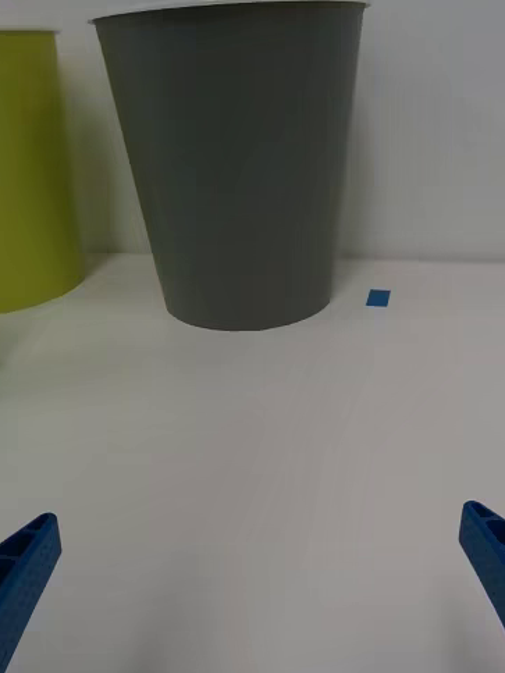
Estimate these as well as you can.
### How far is the point at x=484, y=276 located from the point at x=273, y=241 (cm)?
about 24.1cm

### Tell me: the point at x=187, y=307 or the point at x=86, y=613, which is nearer the camera?
the point at x=86, y=613

### depth from camera for the point at x=484, y=276
In cm, please.
about 53.2cm

### Is the point at x=504, y=501 out past 50cm from the camera? Yes or no?
no

### When you look at this photo, can you tell me which of the two, the point at x=273, y=241 or the point at x=47, y=173, is positioned farther away from the camera that took it?
the point at x=47, y=173

